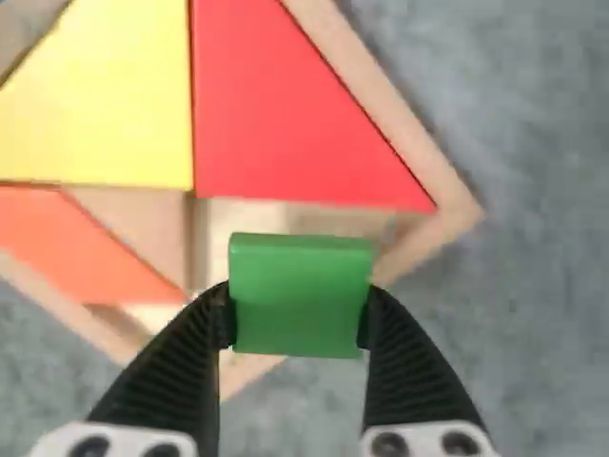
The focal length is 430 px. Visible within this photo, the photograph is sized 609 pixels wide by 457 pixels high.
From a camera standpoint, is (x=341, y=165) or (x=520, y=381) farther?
(x=520, y=381)

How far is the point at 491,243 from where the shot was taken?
13.8cm

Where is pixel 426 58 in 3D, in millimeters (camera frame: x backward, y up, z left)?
(-118, 47, -31)

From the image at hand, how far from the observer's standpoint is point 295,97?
4.35 inches

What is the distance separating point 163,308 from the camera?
0.141 m

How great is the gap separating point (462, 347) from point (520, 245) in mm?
42

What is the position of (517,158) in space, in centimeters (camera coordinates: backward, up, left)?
(-12.8, 2.1, -6.1)

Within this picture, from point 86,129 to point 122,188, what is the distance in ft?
0.056

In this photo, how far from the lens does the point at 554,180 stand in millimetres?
131

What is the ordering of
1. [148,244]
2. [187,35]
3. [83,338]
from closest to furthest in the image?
1. [187,35]
2. [148,244]
3. [83,338]

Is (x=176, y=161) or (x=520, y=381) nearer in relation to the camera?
(x=176, y=161)

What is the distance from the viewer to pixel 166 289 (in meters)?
0.128

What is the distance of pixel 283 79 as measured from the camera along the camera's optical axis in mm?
109

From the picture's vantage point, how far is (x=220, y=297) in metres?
0.109

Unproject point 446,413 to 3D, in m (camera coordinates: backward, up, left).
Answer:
(-0.082, -0.035, -0.025)

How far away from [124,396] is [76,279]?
0.059 m

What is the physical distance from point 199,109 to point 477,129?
7.8cm

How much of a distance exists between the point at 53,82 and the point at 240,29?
0.159 feet

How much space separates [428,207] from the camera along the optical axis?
4.86 inches

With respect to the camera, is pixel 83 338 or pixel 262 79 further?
pixel 83 338

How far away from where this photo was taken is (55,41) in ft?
0.340

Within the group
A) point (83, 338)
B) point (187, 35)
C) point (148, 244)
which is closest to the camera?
point (187, 35)
